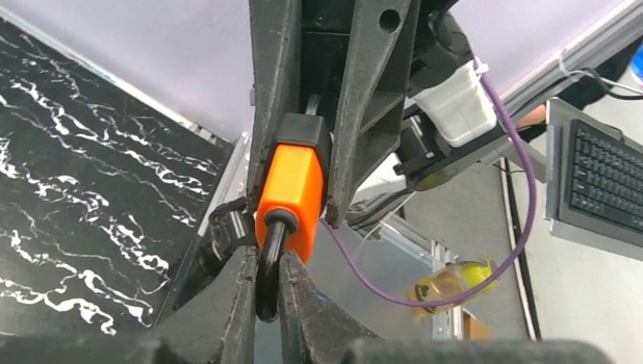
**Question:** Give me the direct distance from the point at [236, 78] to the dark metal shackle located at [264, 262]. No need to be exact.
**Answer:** 681 mm.

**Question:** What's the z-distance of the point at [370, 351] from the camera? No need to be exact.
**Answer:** 36 mm.

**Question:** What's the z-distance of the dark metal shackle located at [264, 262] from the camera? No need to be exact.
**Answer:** 135 mm.

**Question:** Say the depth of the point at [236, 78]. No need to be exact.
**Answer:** 773 mm.

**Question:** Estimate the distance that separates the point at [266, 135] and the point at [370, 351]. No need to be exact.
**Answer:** 142 mm.

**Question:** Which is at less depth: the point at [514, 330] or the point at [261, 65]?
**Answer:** The point at [261, 65].

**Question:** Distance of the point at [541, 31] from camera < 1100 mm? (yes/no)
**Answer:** Yes.

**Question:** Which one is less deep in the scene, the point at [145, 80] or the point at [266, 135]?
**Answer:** The point at [266, 135].

